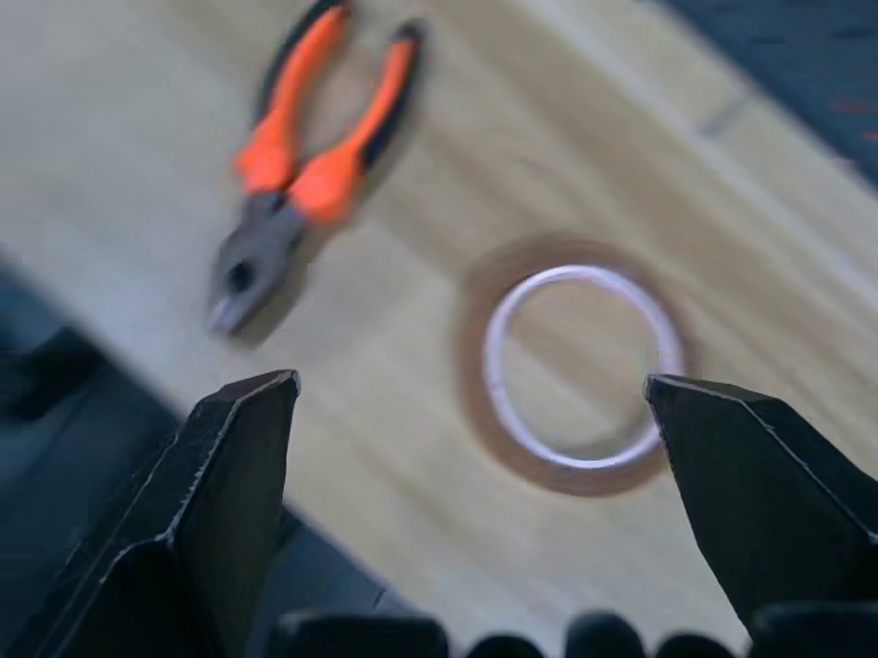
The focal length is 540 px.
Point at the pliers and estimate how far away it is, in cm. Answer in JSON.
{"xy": [294, 198], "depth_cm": 19.5}
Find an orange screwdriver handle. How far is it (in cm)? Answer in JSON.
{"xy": [321, 192], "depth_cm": 19.6}
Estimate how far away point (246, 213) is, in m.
0.193
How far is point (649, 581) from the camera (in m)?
0.203
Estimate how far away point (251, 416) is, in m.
0.078
